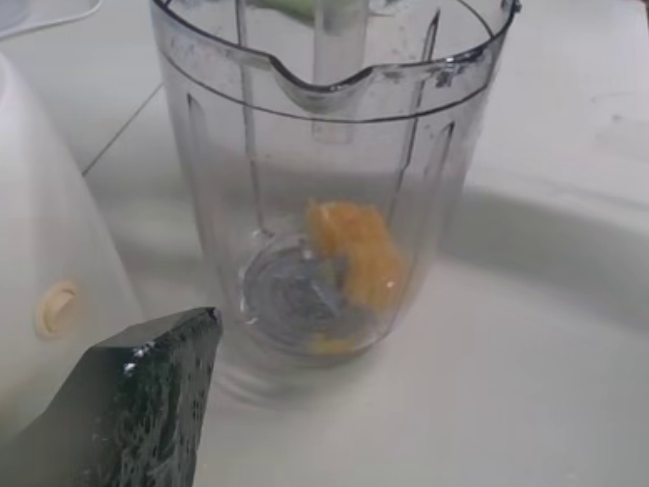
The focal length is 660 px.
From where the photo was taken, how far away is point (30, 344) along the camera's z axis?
9.38 inches

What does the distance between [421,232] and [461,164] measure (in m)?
0.03

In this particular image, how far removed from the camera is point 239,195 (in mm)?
229

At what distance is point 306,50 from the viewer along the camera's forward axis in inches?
11.94

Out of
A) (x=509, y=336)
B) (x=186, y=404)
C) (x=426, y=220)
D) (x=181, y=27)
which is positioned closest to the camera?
(x=186, y=404)

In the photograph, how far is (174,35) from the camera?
19.8cm

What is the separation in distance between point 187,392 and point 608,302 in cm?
33.1

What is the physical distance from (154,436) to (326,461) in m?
0.23

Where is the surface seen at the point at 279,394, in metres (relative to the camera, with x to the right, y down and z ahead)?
(-0.021, 0.072, 0.312)

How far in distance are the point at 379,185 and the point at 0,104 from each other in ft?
0.40

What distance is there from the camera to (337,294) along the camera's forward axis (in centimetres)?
26.9

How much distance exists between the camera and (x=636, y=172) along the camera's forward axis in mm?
460

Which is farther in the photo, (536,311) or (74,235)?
(536,311)

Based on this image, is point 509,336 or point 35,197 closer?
point 35,197

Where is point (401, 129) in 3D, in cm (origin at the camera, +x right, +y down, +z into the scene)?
(2.4, -3.5, 20.6)

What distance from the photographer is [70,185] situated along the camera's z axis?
0.25m

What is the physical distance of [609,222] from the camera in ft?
1.37

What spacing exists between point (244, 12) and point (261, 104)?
10.5 centimetres

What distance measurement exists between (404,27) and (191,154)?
0.373 ft

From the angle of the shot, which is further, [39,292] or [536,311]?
[536,311]

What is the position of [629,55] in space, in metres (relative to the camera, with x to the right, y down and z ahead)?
(0.285, -0.176, 0.599)

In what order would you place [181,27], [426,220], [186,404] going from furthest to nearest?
[426,220] > [181,27] > [186,404]

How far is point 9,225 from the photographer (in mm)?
220
